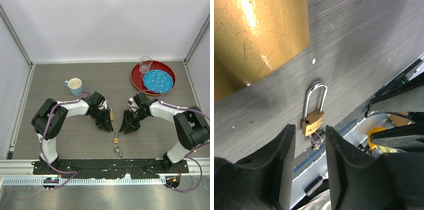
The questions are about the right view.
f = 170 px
### Give me the range from the camera to the long silver shackle @ x=306, y=102.
Approx. 17.4 centimeters.

### Need depth of the spot at x=228, y=87 from the camera.
Approx. 7.7 centimeters.

### Work out how far the spot at x=316, y=40 is from the camera's viewpoint.
Approx. 12.5 centimeters.

### Depth of the spot at x=270, y=72 from the viewer?
Approx. 8.9 centimeters.

### Work out how far the spot at x=270, y=152 is from the camera's viewpoint.
Approx. 8.4 centimeters.

### Give me the depth of the spot at x=291, y=25.
Approx. 7.9 centimeters.

### Does the spot at x=344, y=15 lie farther from the camera than the spot at x=356, y=59?
Nope.

